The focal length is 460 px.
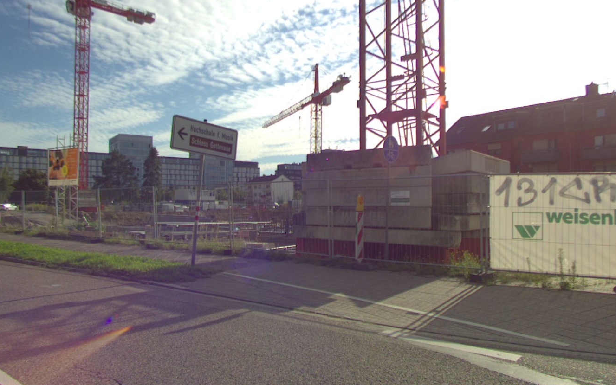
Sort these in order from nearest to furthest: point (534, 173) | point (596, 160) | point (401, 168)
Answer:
point (534, 173), point (401, 168), point (596, 160)

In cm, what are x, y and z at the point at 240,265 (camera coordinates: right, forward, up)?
(-164, 1106, -169)

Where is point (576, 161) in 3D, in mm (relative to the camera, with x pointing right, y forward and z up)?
(28253, 51265, 3215)

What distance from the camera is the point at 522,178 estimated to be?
879 centimetres

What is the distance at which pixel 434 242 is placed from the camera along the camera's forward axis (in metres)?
11.6

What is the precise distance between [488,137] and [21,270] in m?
56.5

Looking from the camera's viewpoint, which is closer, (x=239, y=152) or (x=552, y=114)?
(x=239, y=152)

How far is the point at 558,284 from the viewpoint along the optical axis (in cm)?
847

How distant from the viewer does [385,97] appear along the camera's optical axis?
16.2 meters

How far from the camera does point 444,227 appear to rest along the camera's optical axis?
11567 mm

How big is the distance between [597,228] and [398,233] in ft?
14.9

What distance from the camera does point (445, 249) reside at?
11920mm

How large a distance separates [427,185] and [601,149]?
45.4 m

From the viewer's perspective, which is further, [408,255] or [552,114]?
[552,114]

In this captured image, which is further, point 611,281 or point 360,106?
point 360,106

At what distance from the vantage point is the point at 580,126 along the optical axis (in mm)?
51159

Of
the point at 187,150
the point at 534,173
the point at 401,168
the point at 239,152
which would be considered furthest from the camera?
the point at 401,168

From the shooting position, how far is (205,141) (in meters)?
10.0

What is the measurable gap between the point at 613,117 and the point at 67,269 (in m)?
54.2

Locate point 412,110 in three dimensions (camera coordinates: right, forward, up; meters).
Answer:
(3.06, 13.89, 2.35)

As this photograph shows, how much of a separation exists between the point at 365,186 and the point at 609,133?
47.0 metres

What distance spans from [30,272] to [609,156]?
52263mm

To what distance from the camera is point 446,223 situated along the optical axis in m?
11.5
